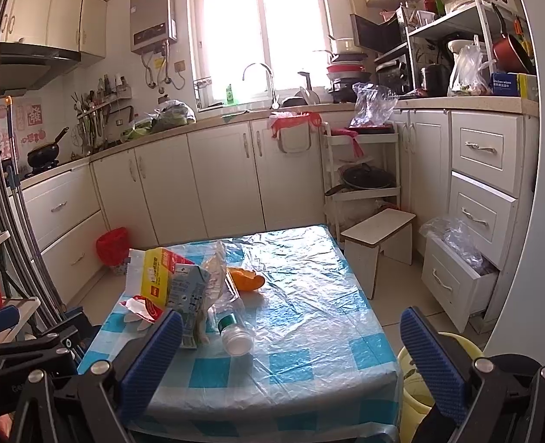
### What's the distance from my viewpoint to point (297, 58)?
Approximately 1.72 m.

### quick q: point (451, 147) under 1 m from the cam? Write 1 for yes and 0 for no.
1

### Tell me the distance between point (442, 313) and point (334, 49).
Approximately 1.68 m.

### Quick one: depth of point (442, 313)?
Approximately 0.82 m.

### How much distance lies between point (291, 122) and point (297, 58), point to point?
Approximately 0.88 m.

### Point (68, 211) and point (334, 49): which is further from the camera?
Point (334, 49).

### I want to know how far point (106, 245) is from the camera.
Approximately 1.39 m.

